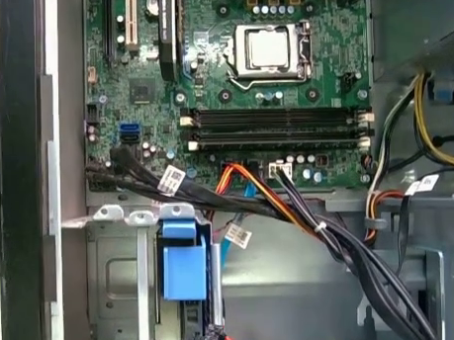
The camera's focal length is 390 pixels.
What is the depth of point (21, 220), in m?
0.179
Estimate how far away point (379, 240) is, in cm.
32.1
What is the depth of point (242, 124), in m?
0.330
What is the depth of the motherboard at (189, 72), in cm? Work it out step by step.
True size ~ 24.4 cm
Opposite edges: (87, 72), (368, 72)
Size in pixels = 368 - 87 = 281 px
Distance = focal length * true size / size in pixels = 390 * 24.4 / 281 = 33.9 cm
